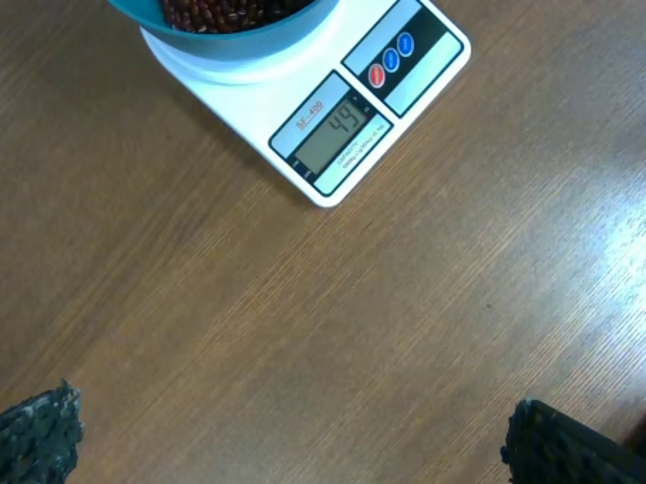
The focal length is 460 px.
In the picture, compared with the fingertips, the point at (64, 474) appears lower.
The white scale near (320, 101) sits 0.309 meters from the camera.
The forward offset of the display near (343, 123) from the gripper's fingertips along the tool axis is 0.247 meters.
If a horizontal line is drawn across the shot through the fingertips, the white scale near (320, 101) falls above it.
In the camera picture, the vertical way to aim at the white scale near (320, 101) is up.
